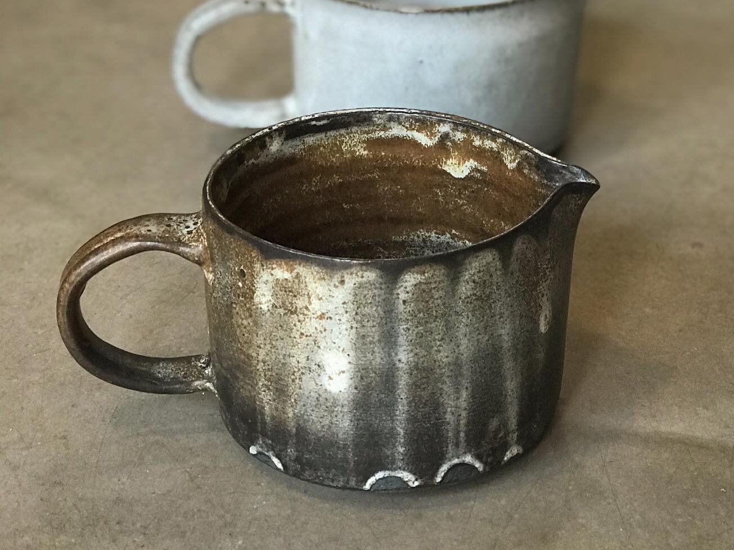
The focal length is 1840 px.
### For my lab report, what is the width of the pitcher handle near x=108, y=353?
0.04 m.

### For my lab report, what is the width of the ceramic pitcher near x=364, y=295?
0.09 m.

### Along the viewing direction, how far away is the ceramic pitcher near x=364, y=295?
0.42 m.

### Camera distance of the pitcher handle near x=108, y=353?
0.46 m.

